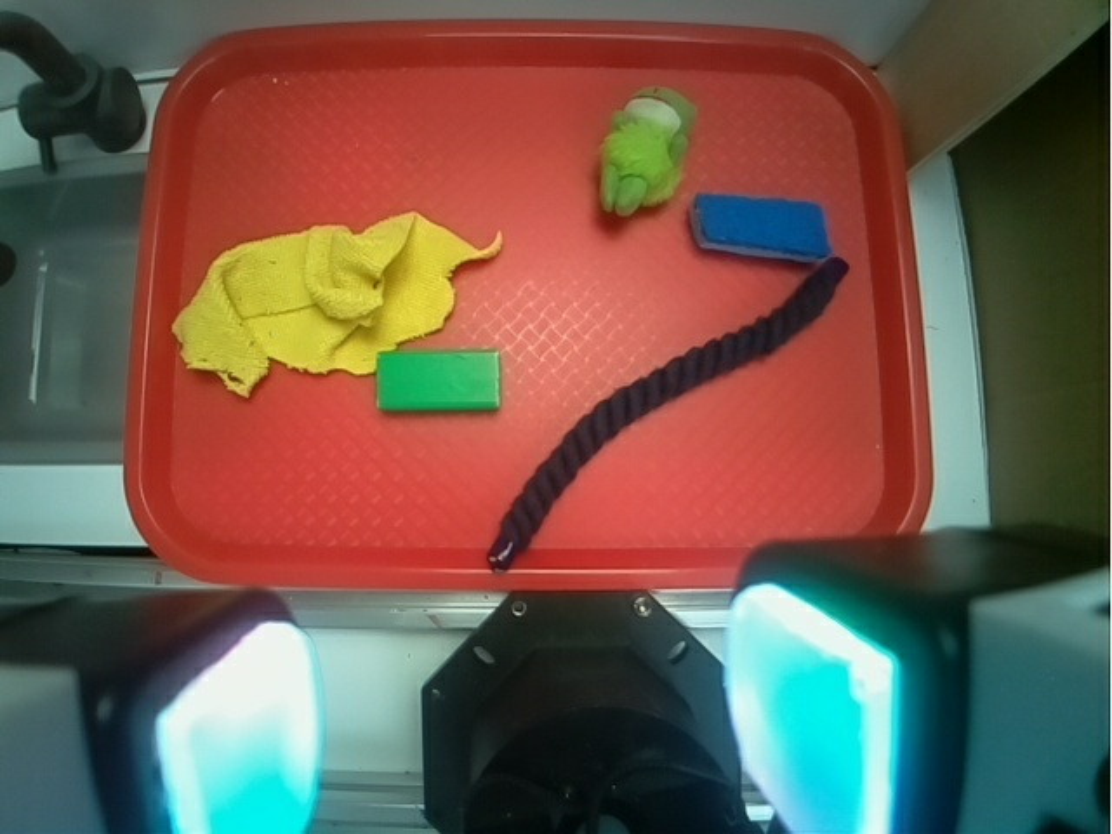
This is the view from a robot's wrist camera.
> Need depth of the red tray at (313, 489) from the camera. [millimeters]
291mm
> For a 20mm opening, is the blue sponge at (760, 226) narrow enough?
no
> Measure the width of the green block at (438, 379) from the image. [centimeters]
2.9cm
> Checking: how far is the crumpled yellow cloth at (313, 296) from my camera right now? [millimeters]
270mm
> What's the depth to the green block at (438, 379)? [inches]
11.1in
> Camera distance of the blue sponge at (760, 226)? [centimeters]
28.5cm
